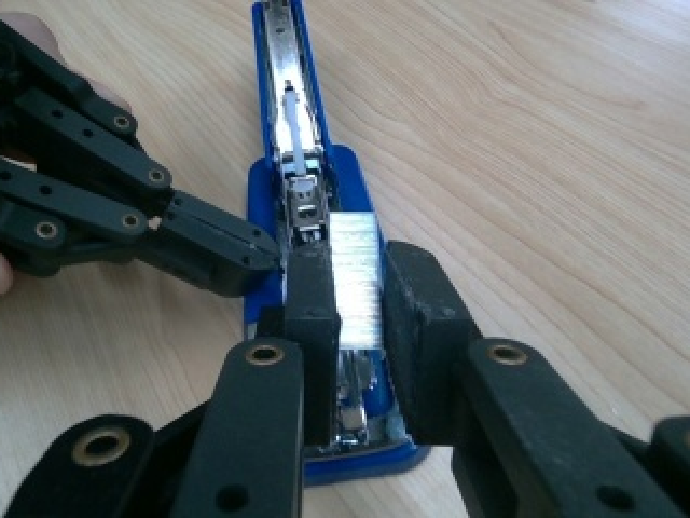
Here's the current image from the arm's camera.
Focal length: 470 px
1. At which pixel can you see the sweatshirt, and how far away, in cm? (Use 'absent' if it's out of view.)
absent
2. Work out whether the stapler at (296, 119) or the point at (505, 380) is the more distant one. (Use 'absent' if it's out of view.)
The stapler at (296, 119)
